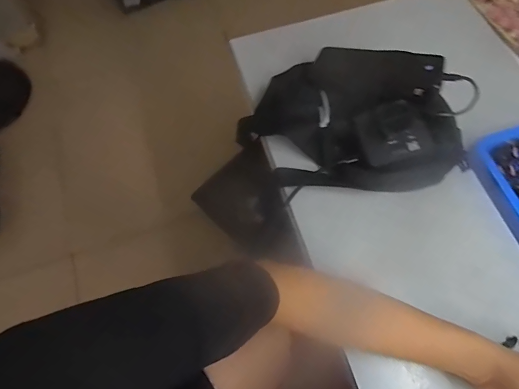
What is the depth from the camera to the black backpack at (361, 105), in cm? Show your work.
Edges: (238, 126), (461, 137)
Real span across the view ≈ 28.8 cm
Apparent span = √((461 - 238)² + (137 - 126)²) = 223 px
Focal length ≈ 350 px
Distance from the camera = focal length · real span / apparent span = 350 · 28.8 / 223 = 45.2 cm
